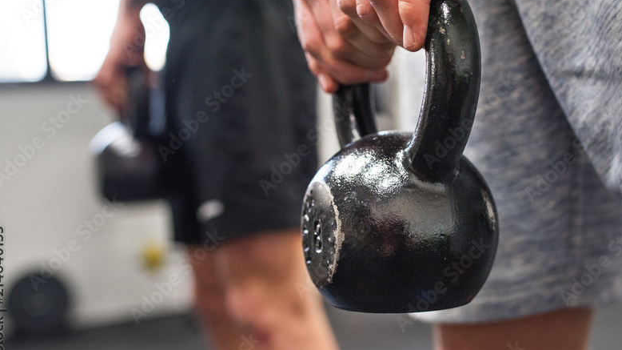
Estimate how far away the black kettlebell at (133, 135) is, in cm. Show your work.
Endpoints: (127, 68), (130, 203)
Real size ≈ 27.2 cm
Size in pixels = √((130 - 127)² + (203 - 68)²) = 135 px
Focal length ≈ 600 px
Depth = focal length · real size / size in pixels = 600 · 27.2 / 135 = 120.9 cm
